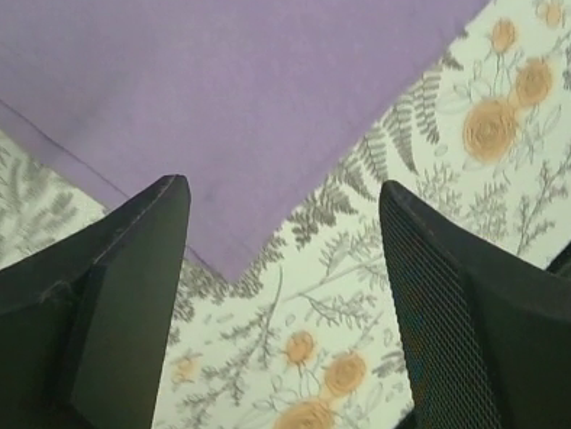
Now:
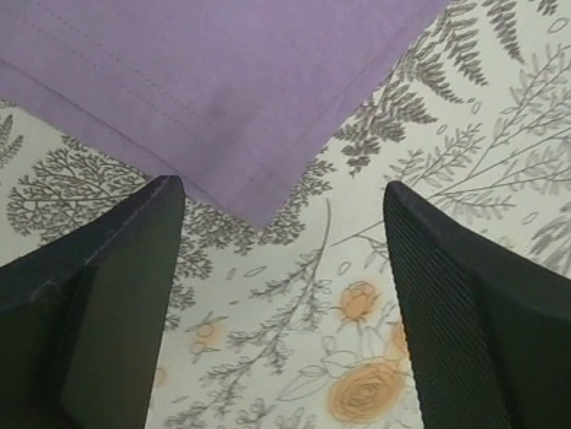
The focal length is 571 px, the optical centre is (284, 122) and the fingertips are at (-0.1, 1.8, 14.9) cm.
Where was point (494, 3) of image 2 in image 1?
[397, 134]
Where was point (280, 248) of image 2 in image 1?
[244, 301]
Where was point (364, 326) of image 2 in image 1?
[303, 369]
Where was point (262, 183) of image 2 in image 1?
[236, 249]
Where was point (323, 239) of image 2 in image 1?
[276, 296]
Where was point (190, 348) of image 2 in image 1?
[172, 378]
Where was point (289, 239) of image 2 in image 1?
[251, 295]
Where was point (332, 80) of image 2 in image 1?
[288, 180]
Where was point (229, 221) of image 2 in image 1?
[210, 278]
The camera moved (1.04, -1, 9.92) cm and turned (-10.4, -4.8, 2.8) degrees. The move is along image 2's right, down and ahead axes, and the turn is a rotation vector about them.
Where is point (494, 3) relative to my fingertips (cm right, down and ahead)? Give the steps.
Match in image 1: (397, 134)
Lens distortion: small
With the camera's turn undone = (397, 134) rotated by (10.4, 4.8, -2.8) degrees = (448, 22)
Shift in x = 448 − 494 = -46 px
Pixels from centre = 448 − 284 = 164 px
Depth = (focal length × move right − pixels from centre × move ahead) / shift = (571 × 1.04 − 164 × 9.92) / (-46) = (593.84 − 1626.88) / (-46) = -1033.04 / (-46) = 22.5 cm
Right of the camera = (x − centre x) × depth / focal length = (494 − 284) × 22.5 / 571 = 8.3 cm
Down from the camera = (y − centre y) × depth / focal length = (3 − 122) × 22.5 / 571 = -4.7 cm
From the fingertips = (right, down, depth) − fingertips = (8.3, -4.7, 22.5) − (-0.1, 1.8, 14.9) = (8.4, -6.5, 7.6) cm
If I closed now, would that point be between the fingertips? no
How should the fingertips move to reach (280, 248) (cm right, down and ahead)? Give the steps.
Match in image 1: (244, 301)
Lens distortion: small
With the camera's turn undone = (244, 301) rotated by (10.4, 4.8, -2.8) degrees = (299, 192)
Shift in y = 192 − 248 = -56 px
Pixels from centre = 192 − 122 = 70 px
Depth = (focal length × move down − pixels from centre × move ahead) / shift = (571 × (-1) − 70 × 9.92) / (-56) = (-571 − 694.4) / (-56) = -1265.4 / (-56) = 22.6 cm
Right of the camera = (x − centre x) × depth / focal length = (280 − 284) × 22.6 / 571 = -0.2 cm
Down from the camera = (y − centre y) × depth / focal length = (248 − 122) × 22.6 / 571 = 5.0 cm
From the fingertips = (right, down, depth) − fingertips = (-0.2, 5.0, 22.6) − (-0.1, 1.8, 14.9) = (-0.1, 3.2, 7.7) cm
If I closed now, would that point be between the fingertips? no
